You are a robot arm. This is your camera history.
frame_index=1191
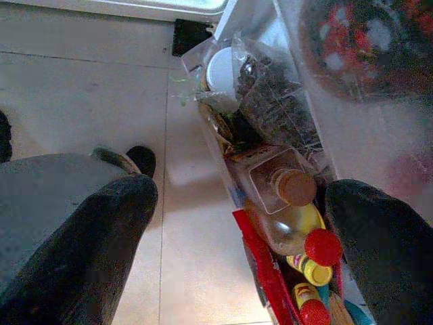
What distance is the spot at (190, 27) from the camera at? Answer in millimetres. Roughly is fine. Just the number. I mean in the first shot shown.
553
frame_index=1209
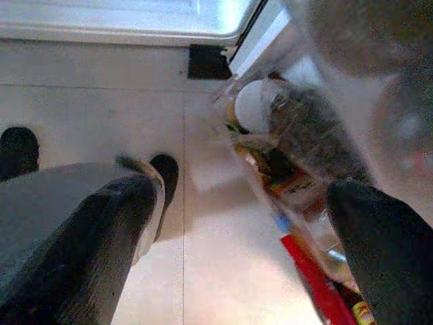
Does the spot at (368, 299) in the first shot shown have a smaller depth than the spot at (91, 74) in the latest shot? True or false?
True.
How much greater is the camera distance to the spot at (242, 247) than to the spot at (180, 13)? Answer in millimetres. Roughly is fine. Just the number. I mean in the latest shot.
95
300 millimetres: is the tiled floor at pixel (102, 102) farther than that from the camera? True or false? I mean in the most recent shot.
True.
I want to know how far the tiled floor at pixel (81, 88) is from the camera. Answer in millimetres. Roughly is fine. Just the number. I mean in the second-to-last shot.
553
